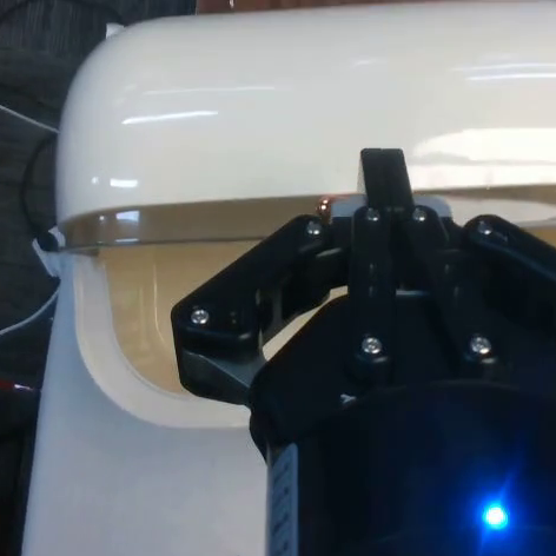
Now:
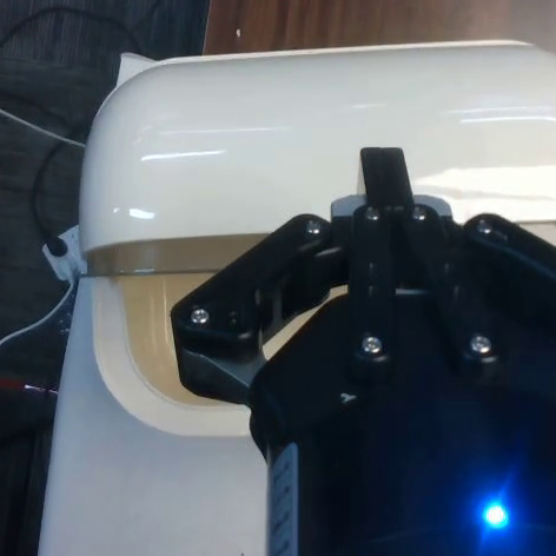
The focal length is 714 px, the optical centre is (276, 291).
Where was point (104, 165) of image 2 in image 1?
[82, 128]
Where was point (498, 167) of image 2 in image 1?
[517, 128]
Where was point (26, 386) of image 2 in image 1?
[16, 386]
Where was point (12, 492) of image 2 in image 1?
[2, 494]
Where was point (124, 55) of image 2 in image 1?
[109, 26]
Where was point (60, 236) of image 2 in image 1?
[50, 230]
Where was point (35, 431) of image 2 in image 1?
[24, 430]
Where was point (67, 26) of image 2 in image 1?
[57, 14]
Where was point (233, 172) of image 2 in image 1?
[225, 135]
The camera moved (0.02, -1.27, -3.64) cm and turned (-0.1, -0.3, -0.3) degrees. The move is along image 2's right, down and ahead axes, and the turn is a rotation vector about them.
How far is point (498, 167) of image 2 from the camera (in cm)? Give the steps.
In image 1: (517, 128)
Lens distortion: small
Without the rotation = (517, 128) rotated by (0.1, 0.3, 0.3) degrees = (522, 128)
Disparity in y = 128 - 167 = -39 px
Pixels from centre = 128 - 291 = -163 px
Depth = (focal length * move down - pixels from centre * move ahead) / disparity = (714 * (-1.27) - (-163) * (-3.64)) / (-39) = (-906.78 - 593.32) / (-39) = -1500.1 / (-39) = 38.5 cm
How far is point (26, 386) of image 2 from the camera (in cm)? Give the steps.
In image 1: (16, 386)
Lens distortion: small
Without the rotation = (16, 386) rotated by (0.1, 0.3, 0.3) degrees = (20, 383)
Disparity in x = 20 - 26 = -6 px, too small to triangulate
Estimated depth ≈ 149.3 cm
